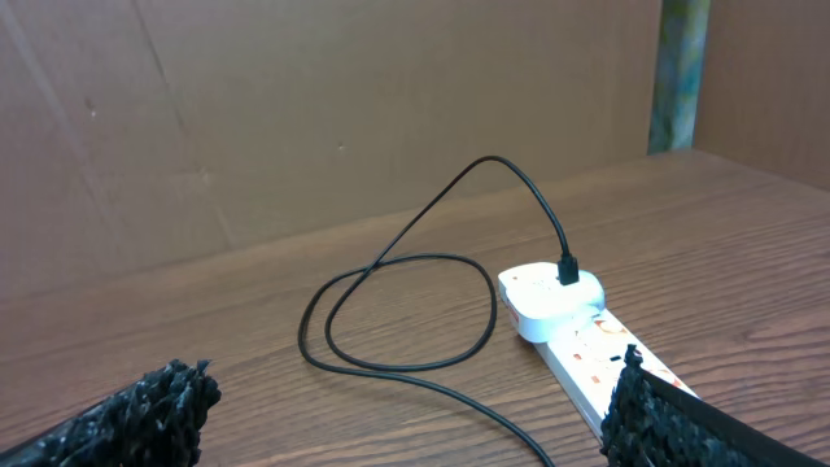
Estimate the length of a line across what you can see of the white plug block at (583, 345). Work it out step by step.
Physical span ≈ 6.5 cm
Edge pixels: (551, 370), (617, 320)
Span in pixels = sqrt((617 - 551)^2 + (370 - 320)^2) = 83 px
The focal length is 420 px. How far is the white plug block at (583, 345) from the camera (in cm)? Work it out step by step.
Distance from the camera = focal length * physical span / span in pixels = 420 * 6.5 / 83 = 32.9 cm
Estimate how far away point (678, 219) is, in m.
0.479
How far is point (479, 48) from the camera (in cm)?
56.5
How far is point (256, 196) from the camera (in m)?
0.600
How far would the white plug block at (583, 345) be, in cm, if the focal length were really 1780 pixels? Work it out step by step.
Distance from the camera = focal length * physical span / span in pixels = 1780 * 6.5 / 83 = 139.4 cm
